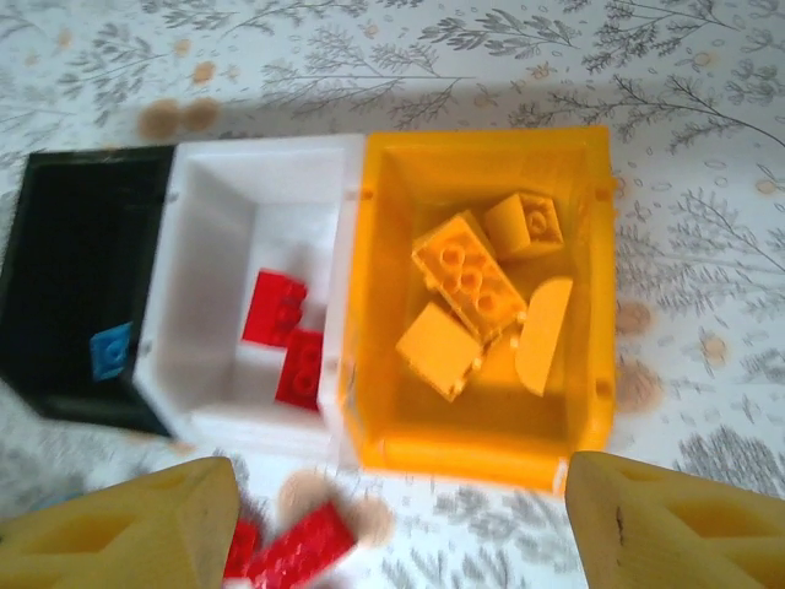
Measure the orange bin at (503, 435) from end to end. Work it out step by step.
Physical span ~ 17.8 cm
Edges: (476, 131), (476, 477)
Span in the image = 477 - 131 = 346 px
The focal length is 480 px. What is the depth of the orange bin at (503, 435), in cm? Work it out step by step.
Depth = focal length * physical span / span in the image = 480 * 17.8 / 346 = 24.7 cm
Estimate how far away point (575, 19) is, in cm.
32.0
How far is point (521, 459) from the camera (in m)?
0.238
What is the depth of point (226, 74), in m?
0.389
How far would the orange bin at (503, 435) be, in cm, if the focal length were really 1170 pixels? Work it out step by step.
Depth = focal length * physical span / span in the image = 1170 * 17.8 / 346 = 60.2 cm
